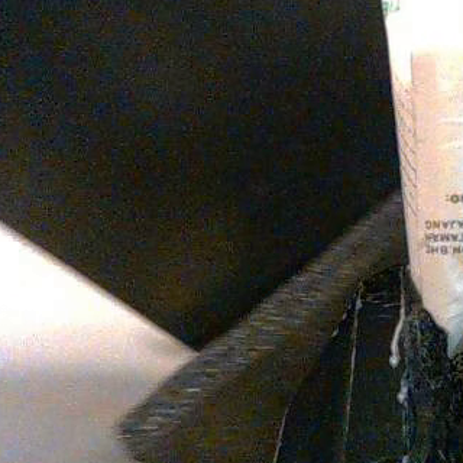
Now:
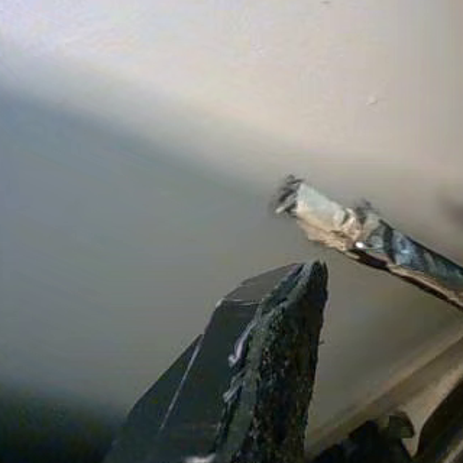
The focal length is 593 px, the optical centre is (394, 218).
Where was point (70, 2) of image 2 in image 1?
out of view
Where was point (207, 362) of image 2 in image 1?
on the gripper
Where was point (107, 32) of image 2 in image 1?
out of view
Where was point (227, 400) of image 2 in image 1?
on the gripper
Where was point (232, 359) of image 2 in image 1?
on the gripper
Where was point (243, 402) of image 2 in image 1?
on the gripper
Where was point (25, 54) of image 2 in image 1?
out of view
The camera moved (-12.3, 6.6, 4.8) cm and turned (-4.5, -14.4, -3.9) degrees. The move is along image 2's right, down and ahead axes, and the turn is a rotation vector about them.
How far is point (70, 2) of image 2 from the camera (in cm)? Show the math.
Match in image 1: out of view, so can't triangulate
Depth by eye ≈ 25.3 cm
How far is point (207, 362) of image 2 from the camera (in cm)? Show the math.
Match in image 1: it moves with the camera, so can't triangulate
Depth by eye ≈ 7.3 cm
